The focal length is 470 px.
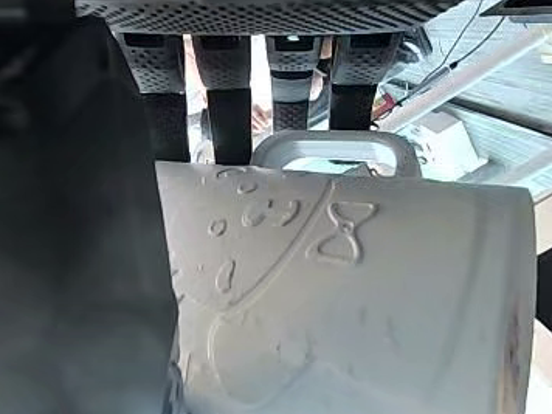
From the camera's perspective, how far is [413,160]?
0.414 ft

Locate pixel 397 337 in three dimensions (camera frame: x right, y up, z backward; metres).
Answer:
(0.018, -0.019, -0.071)

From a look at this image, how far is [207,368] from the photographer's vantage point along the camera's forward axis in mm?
78

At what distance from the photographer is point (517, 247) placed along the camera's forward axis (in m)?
0.07

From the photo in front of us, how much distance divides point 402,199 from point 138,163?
0.05 m

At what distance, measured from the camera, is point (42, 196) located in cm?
4.7

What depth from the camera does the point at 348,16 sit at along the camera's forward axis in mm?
79

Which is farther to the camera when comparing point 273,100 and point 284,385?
point 273,100

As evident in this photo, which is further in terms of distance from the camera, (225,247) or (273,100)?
(273,100)

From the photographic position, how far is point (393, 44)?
11.8 centimetres

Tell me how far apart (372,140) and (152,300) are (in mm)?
88

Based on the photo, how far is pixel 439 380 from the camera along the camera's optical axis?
68 millimetres

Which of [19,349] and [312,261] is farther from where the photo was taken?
[312,261]

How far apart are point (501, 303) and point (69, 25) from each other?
0.218 feet

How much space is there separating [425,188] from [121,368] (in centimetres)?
5.7

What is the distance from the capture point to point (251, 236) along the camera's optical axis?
0.09 m

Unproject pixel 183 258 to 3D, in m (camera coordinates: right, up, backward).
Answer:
(-0.018, -0.010, -0.091)

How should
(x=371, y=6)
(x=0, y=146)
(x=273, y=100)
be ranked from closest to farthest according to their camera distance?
1. (x=0, y=146)
2. (x=371, y=6)
3. (x=273, y=100)

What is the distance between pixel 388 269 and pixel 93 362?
0.148 ft

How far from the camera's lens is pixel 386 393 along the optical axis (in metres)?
0.07

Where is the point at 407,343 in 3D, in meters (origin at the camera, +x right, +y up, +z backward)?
(0.019, -0.020, -0.071)

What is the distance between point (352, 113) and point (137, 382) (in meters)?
0.10

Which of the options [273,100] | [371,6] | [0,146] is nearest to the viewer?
[0,146]
